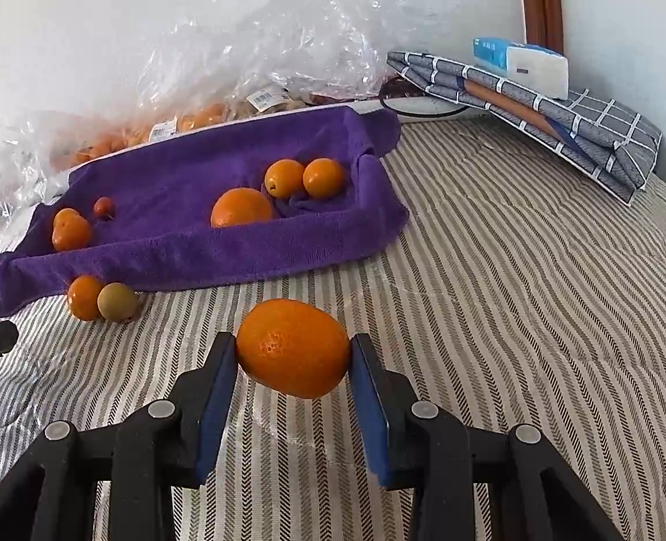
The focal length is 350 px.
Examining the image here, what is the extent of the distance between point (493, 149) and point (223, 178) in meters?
0.272

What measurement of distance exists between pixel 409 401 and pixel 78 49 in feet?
2.206

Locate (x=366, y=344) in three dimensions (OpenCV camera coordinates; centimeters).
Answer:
(1.1, 2.4, 11.3)

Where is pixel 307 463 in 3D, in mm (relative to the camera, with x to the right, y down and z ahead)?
(-9, 82, 135)

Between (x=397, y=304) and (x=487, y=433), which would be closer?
(x=487, y=433)

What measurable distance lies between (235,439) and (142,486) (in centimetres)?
10.1

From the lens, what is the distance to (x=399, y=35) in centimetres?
35.1

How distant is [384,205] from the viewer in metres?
0.219

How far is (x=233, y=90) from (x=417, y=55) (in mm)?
261

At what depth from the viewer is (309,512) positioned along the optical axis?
0.119 m

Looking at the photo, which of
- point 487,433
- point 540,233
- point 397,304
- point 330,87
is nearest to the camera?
point 487,433

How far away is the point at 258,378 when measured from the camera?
0.373 ft

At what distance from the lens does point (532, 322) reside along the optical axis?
0.562 ft

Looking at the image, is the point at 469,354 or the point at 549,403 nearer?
the point at 549,403

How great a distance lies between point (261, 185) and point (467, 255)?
177 mm

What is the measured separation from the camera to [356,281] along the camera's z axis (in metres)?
0.212

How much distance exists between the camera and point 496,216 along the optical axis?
24.0cm

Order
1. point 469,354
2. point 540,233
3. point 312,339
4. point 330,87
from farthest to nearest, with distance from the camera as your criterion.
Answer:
1. point 330,87
2. point 540,233
3. point 469,354
4. point 312,339

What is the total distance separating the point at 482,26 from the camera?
45.7cm

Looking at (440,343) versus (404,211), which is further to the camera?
(404,211)

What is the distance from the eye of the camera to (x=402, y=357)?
0.557 feet

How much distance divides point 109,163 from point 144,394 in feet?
1.090

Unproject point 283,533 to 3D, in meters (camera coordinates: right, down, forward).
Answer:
(-0.016, 0.105, 0.112)
